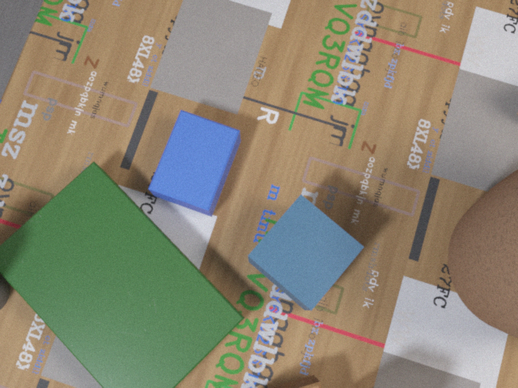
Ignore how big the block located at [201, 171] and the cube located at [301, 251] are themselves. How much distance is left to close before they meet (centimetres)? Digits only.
3.4
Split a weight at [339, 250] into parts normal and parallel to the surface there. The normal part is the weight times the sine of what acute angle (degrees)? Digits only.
90
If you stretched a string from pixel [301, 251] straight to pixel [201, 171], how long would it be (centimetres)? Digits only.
7.3
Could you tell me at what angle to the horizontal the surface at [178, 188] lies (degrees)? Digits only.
0
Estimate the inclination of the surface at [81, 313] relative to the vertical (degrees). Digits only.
90
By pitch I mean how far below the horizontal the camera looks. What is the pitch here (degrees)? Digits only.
79
